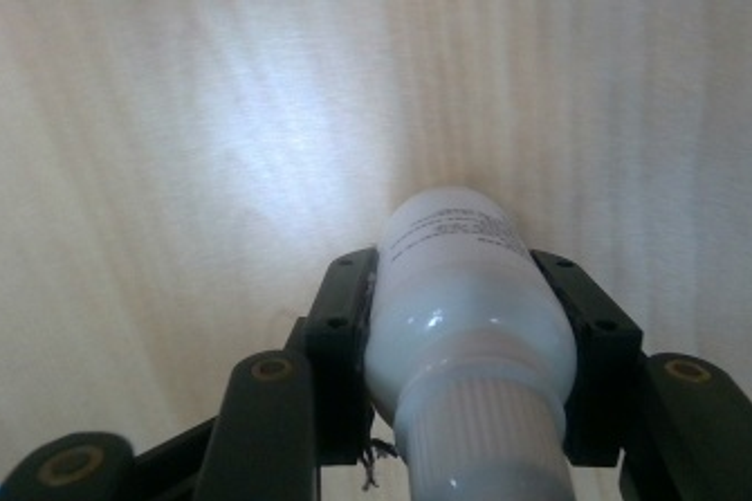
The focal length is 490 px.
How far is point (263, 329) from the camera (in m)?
0.141
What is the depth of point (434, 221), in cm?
8.7
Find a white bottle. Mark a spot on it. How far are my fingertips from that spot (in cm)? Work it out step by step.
Where the fingertips would meet: at (439, 297), depth ≈ 11.2 cm
White bottle: at (470, 351), depth ≈ 6.6 cm
Forward = object depth - fingertip depth = 6.6 - 11.2 = -4.6 cm
Right of the fingertips ≈ 0.0 cm
Down from the fingertips ≈ 0.5 cm
Distance = sqrt(forward^2 + right^2 + down^2) = sqrt((-4.6)^2 + 0.0^2 + 0.5^2) = 4.6 cm
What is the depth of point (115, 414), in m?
0.157
